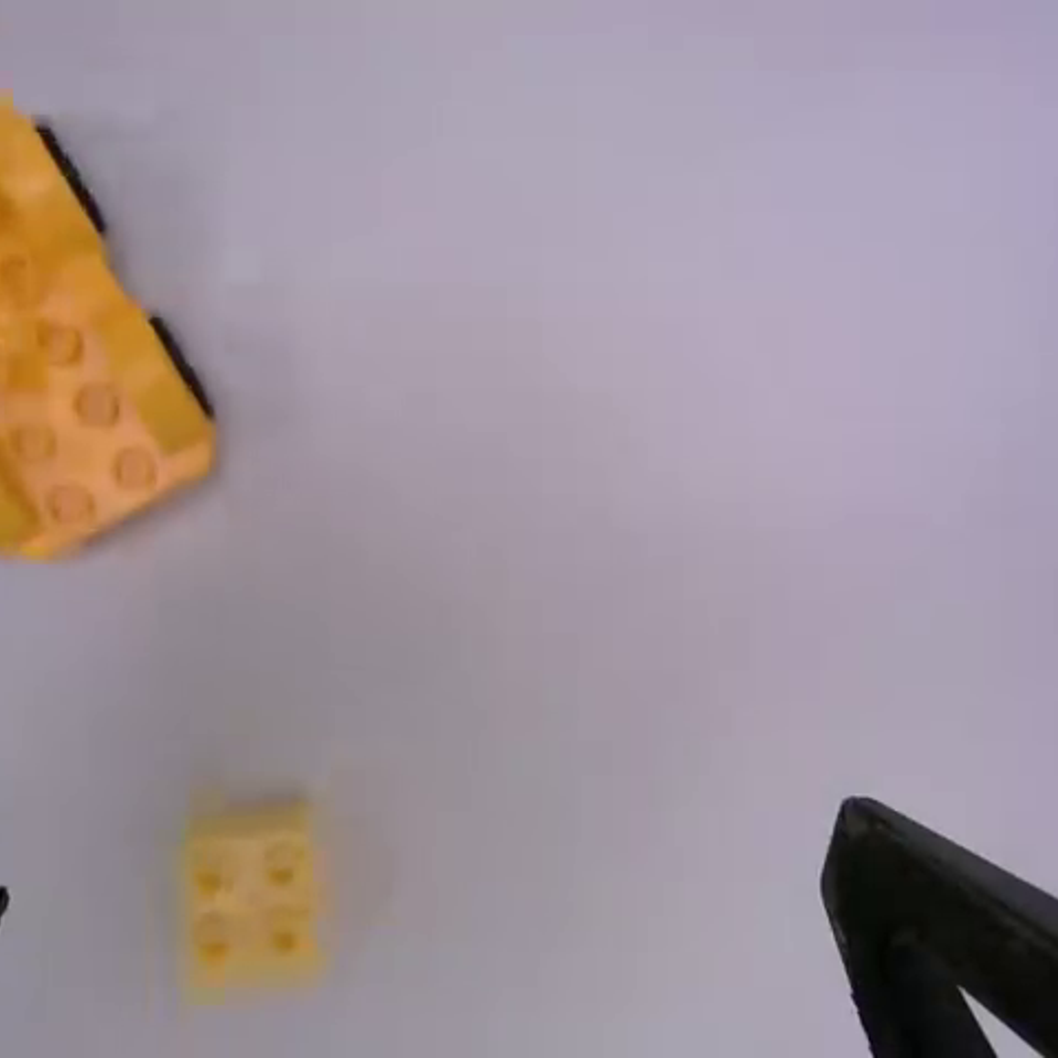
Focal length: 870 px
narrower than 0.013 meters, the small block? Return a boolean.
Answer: false
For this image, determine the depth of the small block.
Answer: about 0.197 meters
